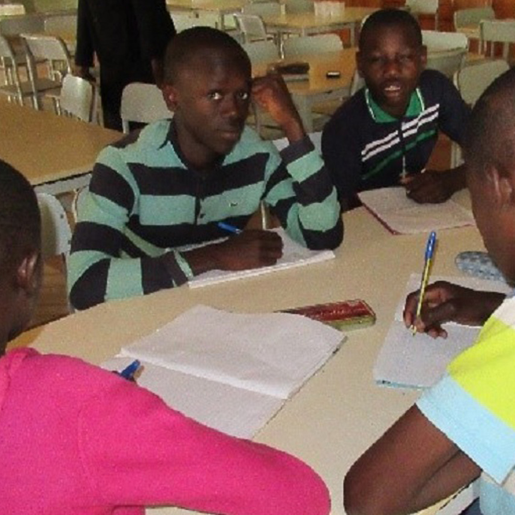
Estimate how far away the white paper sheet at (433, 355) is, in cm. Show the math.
Opposite edges: (468, 277), (390, 387)
Real size ~ 23.0 cm
Apparent size = sqrt((468 - 390)**2 + (387 - 277)**2) = 135 px
Focal length ~ 780 px
Distance = focal length * real size / apparent size = 780 * 23.0 / 135 = 132.9 cm
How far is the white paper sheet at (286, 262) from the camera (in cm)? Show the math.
Opposite edges: (186, 284), (334, 251)
Real size ~ 33.7 cm
Apparent size = sqrt((334 - 186)**2 + (284 - 251)**2) = 152 px
Distance = focal length * real size / apparent size = 780 * 33.7 / 152 = 172.9 cm
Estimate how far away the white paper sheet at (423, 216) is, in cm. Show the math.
Opposite edges: (367, 210), (470, 210)
Real size ~ 26.6 cm
Apparent size = 470 - 367 = 103 px
Distance = focal length * real size / apparent size = 780 * 26.6 / 103 = 201.4 cm
